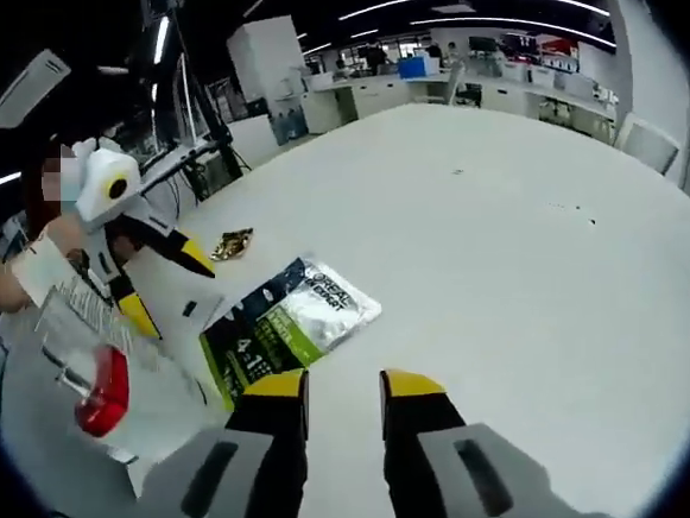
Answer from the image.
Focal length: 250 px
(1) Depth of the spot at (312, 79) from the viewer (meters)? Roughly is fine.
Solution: Depth: 2.89 meters.
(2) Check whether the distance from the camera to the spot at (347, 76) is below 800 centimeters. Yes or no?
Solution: yes
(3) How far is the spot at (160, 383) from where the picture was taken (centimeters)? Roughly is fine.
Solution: Somewhere near 19 centimeters.
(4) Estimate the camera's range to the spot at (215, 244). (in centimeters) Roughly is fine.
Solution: Close to 36 centimeters.
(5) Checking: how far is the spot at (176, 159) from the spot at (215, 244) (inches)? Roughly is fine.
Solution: Just about 12 inches.
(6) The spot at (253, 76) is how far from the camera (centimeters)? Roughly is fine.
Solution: Close to 314 centimeters.
